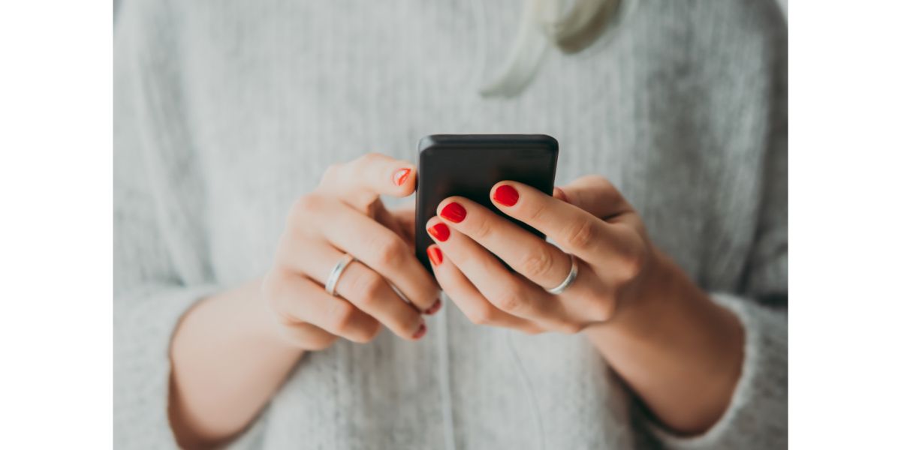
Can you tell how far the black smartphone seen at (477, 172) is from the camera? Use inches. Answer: 12.2 in or so.
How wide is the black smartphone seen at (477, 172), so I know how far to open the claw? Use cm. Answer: Around 7.2 cm across.
